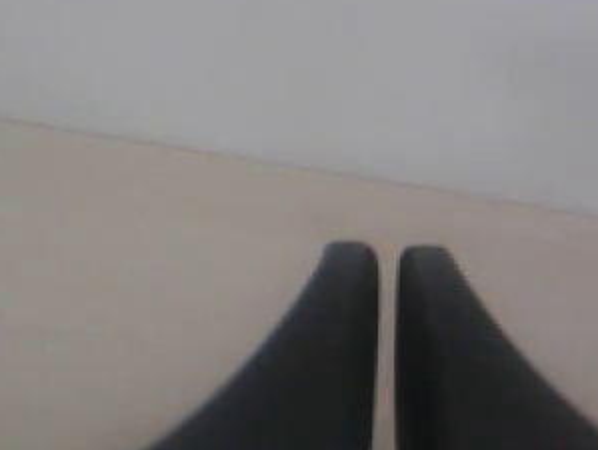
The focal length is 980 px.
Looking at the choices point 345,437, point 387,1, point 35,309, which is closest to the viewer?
point 345,437

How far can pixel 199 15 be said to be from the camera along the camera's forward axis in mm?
684

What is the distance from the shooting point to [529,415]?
7.9 cm

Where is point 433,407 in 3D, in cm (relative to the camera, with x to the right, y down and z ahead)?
(1.1, 1.5, 8.2)

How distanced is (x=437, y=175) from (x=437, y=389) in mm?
630

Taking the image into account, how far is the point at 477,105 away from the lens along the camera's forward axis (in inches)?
26.52

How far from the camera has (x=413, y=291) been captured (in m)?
0.105

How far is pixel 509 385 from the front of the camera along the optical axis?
0.278 feet

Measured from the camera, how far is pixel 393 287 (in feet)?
0.341

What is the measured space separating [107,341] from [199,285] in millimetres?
69

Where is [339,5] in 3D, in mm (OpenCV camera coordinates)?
(26, -149, 661)

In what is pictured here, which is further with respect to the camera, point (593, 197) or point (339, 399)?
point (593, 197)

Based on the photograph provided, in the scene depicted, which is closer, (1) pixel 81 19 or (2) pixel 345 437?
(2) pixel 345 437

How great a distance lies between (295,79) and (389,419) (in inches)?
23.53

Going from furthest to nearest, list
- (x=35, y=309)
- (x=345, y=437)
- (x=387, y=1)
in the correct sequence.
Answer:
(x=387, y=1) > (x=35, y=309) > (x=345, y=437)

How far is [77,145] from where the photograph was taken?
0.724 meters

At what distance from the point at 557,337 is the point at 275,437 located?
50.5 centimetres

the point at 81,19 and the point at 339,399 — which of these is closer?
the point at 339,399

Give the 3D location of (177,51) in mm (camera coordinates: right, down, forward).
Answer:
(-87, -123, 700)

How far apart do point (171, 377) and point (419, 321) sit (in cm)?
41.3

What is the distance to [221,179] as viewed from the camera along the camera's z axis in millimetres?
693

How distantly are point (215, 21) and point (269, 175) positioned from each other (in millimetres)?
115

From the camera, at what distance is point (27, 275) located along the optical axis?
1.877 ft
